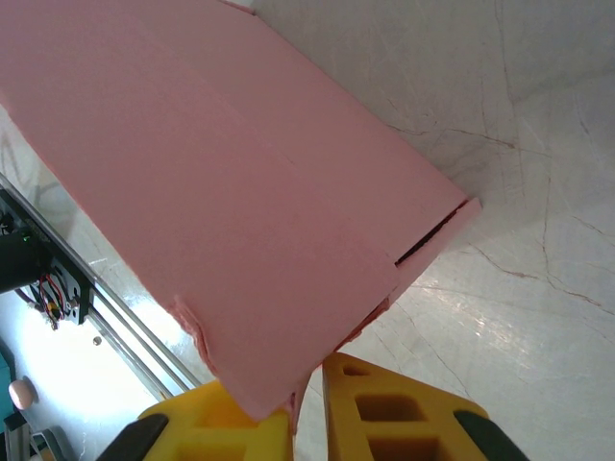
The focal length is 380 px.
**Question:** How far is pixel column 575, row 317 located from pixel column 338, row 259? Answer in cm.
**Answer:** 12.4

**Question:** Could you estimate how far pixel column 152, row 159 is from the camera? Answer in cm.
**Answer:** 8.9

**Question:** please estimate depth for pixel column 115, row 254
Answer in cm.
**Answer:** 35.0

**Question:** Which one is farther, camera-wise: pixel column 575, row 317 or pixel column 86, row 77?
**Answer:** pixel column 575, row 317

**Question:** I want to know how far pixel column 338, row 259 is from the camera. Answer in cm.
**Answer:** 8.5

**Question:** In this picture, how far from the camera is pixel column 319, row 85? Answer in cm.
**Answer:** 16.6

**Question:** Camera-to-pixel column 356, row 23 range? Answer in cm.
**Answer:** 16.8

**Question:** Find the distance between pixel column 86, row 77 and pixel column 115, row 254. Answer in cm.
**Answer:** 28.4

